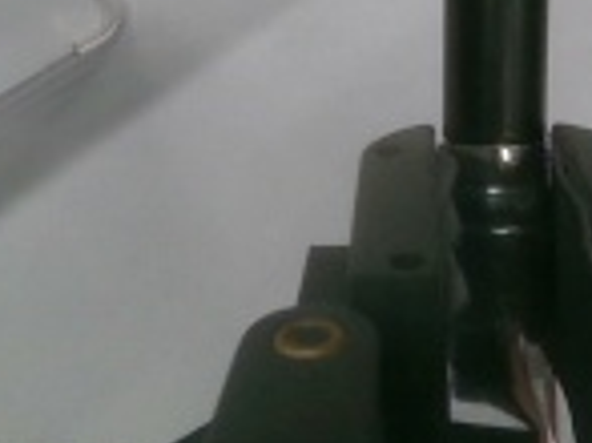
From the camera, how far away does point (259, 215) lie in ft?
0.528

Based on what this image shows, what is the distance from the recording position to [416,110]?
6.59 inches

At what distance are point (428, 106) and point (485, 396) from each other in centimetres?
8.9

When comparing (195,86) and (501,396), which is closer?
(501,396)

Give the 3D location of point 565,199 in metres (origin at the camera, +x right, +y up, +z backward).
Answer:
(0.026, 0.002, -0.083)

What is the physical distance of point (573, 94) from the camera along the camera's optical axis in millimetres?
169

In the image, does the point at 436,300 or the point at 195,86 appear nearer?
the point at 436,300

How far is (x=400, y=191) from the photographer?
84 mm

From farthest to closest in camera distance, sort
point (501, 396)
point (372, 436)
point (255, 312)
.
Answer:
point (255, 312)
point (501, 396)
point (372, 436)

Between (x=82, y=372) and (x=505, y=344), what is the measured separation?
0.286ft

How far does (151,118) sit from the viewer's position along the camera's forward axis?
165 mm

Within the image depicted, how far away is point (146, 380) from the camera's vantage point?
153 mm

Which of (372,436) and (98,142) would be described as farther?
(98,142)

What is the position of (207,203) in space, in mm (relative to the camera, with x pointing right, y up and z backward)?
(-15, 4, -161)

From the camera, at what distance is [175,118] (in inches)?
6.50

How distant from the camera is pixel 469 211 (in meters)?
0.085

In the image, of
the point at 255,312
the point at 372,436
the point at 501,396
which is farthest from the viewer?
the point at 255,312

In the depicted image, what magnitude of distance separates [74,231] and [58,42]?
34mm

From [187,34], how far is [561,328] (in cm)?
10.7

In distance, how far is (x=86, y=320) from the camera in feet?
0.509

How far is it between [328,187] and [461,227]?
0.078 meters

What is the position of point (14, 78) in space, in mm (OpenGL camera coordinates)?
(-49, 26, -161)

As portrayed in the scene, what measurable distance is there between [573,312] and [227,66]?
10.3 centimetres
